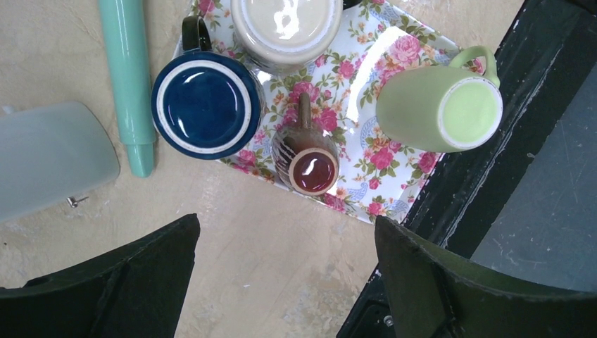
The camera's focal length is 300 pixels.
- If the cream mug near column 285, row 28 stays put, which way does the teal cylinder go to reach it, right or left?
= right
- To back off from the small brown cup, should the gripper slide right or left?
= left
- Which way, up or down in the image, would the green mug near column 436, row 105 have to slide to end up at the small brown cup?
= down
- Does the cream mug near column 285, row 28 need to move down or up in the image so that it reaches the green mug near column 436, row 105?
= down
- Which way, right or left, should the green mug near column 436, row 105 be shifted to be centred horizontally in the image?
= left
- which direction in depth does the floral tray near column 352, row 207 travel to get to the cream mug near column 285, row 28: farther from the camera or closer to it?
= closer
